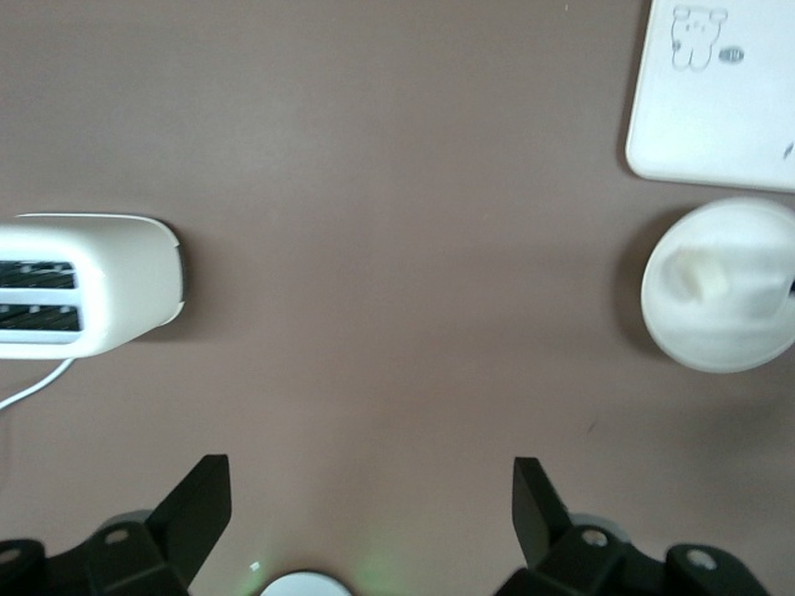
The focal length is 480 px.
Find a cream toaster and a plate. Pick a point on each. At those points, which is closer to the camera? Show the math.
Cream toaster: pixel (82, 284), depth ≈ 44.6 cm
Plate: pixel (733, 323), depth ≈ 60.4 cm
Comparison: 44.6 < 60.4
Closer to the camera: cream toaster
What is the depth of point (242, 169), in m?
0.574
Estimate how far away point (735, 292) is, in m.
0.597
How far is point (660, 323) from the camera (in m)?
0.599
